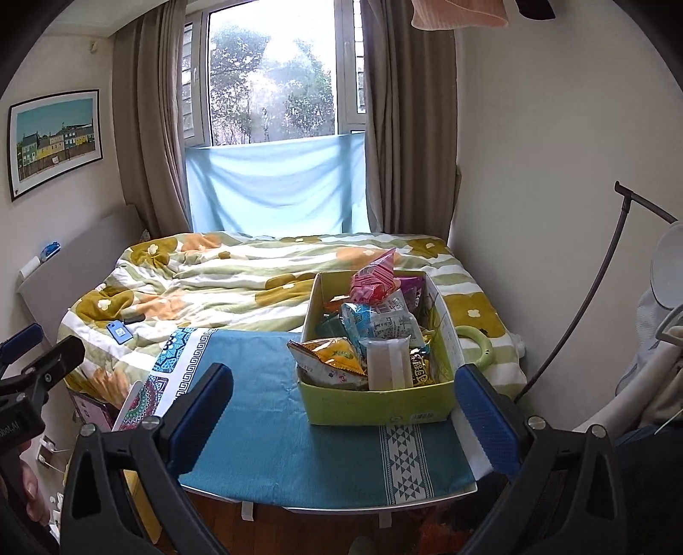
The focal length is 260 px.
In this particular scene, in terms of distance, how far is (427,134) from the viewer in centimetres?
128.7

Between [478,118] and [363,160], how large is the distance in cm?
76.7

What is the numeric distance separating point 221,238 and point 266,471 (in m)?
1.38

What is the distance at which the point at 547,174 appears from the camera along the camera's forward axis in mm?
642

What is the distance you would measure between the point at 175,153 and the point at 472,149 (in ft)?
5.80

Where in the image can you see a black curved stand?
(592, 292)

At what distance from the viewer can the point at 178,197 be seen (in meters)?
1.36

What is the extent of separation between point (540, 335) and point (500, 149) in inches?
32.26

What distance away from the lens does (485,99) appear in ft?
2.90

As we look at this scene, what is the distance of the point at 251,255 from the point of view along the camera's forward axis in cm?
125.5

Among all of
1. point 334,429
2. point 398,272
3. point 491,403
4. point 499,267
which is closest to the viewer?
point 491,403

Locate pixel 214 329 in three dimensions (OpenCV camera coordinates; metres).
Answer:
(-0.326, 0.099, 0.613)

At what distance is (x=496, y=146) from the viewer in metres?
0.92

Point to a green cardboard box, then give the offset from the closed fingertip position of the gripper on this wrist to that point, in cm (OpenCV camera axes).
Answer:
(376, 410), offset (4.9, 13.8, 22.6)

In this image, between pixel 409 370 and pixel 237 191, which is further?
pixel 237 191

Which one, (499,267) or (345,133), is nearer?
(499,267)

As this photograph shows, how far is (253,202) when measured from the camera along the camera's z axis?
159.1 centimetres

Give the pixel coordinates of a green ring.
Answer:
[482, 343]

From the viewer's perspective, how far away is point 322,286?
578mm

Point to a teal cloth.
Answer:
[273, 427]

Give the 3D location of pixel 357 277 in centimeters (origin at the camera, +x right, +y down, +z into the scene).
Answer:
(2.9, -2.5, 48.2)
